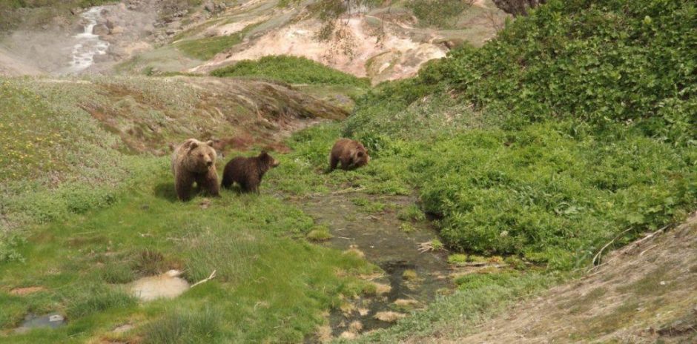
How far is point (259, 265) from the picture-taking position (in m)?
9.74

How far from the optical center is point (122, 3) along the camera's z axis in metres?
71.2

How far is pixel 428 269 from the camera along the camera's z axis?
10.2 m

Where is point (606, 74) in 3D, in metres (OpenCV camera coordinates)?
(6.70, -2.53, 15.84)

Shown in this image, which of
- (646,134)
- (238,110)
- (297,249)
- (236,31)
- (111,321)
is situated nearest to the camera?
(111,321)

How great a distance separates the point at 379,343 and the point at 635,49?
12384mm

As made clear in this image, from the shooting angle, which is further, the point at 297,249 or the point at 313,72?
the point at 313,72

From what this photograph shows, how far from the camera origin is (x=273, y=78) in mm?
33219

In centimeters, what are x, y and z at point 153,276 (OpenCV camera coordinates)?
(-303, 162, 950)

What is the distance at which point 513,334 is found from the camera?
5727mm

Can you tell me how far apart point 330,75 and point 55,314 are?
30194 mm

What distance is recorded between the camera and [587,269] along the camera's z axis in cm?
702

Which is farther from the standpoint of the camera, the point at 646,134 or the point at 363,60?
the point at 363,60

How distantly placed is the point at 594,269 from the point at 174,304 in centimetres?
538

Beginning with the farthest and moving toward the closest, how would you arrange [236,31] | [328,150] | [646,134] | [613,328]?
[236,31] > [328,150] > [646,134] > [613,328]

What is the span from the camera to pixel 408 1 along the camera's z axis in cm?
4144

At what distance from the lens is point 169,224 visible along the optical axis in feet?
38.0

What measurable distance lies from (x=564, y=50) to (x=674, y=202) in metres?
11.2

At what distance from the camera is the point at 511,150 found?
15.0m

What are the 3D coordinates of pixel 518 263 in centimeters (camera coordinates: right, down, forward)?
(275, 148, 988)

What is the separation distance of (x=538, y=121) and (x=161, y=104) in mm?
11423

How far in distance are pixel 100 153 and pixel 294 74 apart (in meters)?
23.3

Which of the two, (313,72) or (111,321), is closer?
(111,321)
